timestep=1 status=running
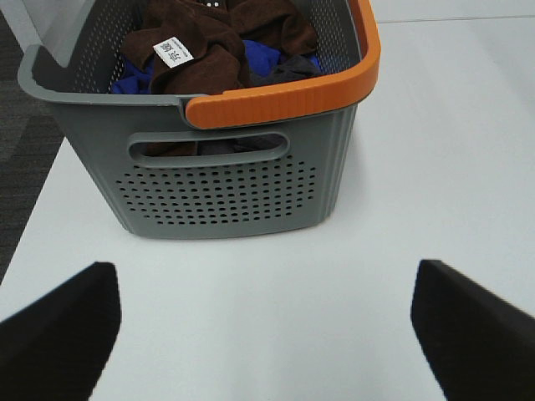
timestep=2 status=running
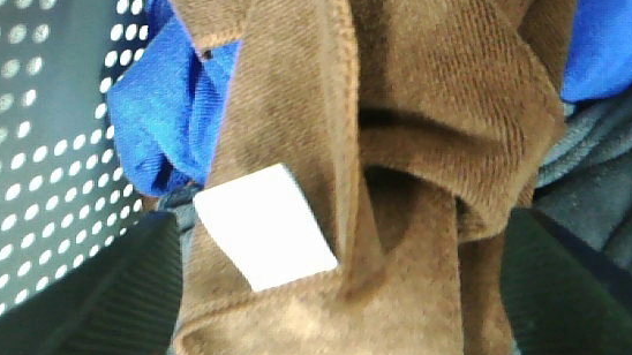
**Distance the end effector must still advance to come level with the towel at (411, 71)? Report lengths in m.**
0.042

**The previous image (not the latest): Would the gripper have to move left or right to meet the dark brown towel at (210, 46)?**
left

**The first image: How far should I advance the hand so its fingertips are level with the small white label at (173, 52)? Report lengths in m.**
0.333

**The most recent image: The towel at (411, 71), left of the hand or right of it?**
right

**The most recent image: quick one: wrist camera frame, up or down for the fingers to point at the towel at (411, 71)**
up

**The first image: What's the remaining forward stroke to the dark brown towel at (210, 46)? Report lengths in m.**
0.359

